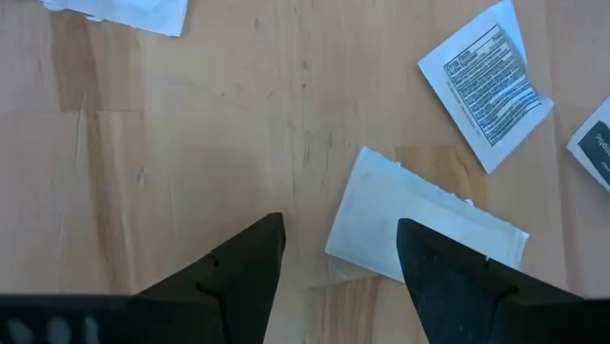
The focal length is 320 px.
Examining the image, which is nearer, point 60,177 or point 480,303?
point 480,303

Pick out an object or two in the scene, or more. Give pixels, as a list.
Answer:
- plain white packet (420,217)

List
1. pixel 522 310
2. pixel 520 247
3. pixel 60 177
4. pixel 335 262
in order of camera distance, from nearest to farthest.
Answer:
pixel 522 310 < pixel 60 177 < pixel 335 262 < pixel 520 247

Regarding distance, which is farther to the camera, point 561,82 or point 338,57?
point 561,82

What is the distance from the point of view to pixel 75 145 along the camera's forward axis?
0.09 m

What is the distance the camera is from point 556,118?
14.3 cm

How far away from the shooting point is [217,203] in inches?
3.94

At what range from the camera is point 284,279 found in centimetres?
10.6

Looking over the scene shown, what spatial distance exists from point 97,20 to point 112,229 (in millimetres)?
60

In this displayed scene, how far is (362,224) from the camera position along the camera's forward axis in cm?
11.4

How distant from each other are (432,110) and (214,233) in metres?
0.09

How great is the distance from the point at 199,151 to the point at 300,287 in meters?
0.06

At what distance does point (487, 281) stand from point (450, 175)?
0.226 ft

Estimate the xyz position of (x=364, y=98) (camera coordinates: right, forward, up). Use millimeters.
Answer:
(22, 115, 27)

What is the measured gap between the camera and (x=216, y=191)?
0.328 ft

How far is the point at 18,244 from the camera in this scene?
8.5 cm

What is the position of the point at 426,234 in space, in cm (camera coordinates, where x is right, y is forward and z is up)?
(3.5, 9.1, -1.8)

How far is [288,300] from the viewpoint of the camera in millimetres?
106
